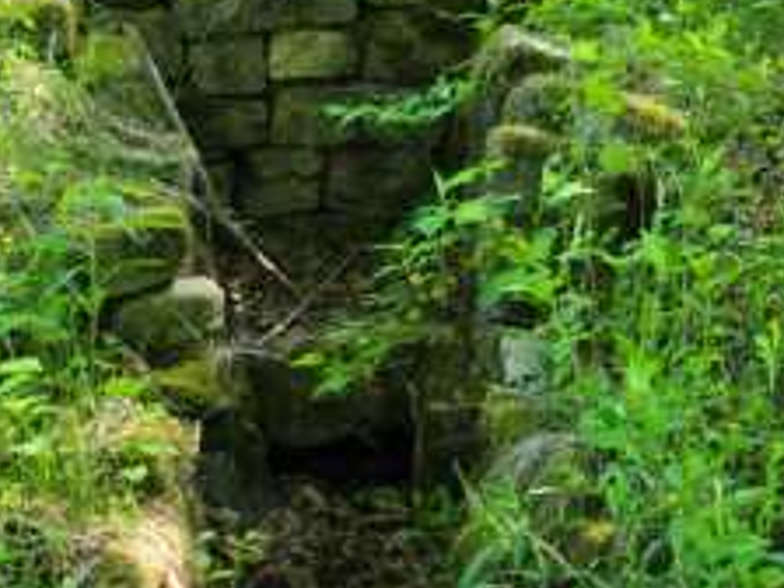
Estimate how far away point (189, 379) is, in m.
3.996
